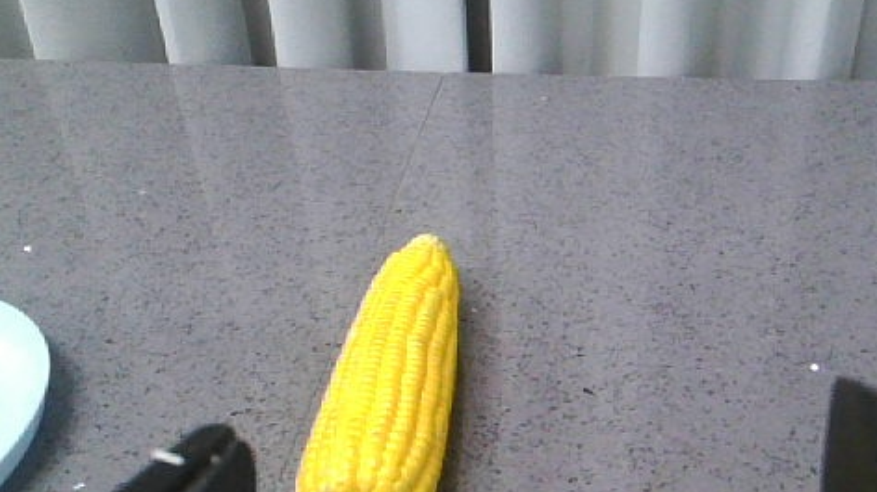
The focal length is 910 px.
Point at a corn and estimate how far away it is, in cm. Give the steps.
Location: (374, 450)
Edges: (331, 376), (450, 409)
Apparent span = √((450 − 331)² + (409 − 376)²) = 123 px
Physical span ≈ 4.8 cm
Depth = focal length × physical span / apparent span = 910 × 4.8 / 123 = 35.5 cm
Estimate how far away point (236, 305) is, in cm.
47.0
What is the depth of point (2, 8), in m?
0.75
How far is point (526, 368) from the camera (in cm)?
42.8
